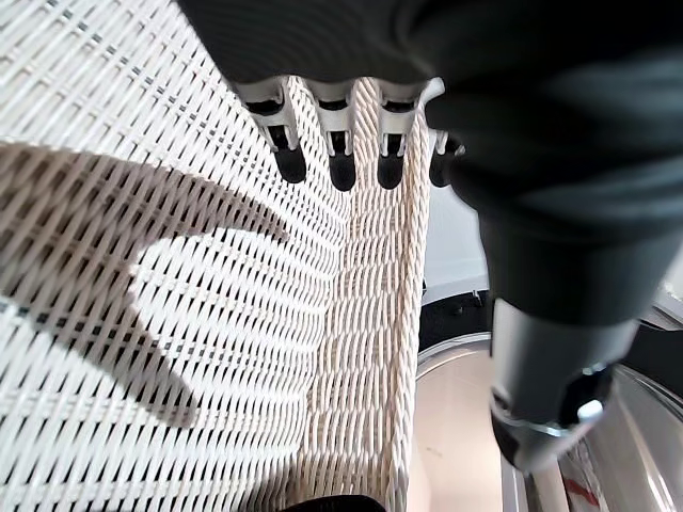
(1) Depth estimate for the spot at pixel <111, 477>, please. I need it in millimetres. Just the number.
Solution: 123
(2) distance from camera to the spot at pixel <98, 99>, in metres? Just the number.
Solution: 0.13
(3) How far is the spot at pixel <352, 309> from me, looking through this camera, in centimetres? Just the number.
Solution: 25
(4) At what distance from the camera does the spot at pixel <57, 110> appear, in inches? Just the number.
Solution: 5
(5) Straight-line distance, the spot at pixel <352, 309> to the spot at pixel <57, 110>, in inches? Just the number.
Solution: 7
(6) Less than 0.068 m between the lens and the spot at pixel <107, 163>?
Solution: No.
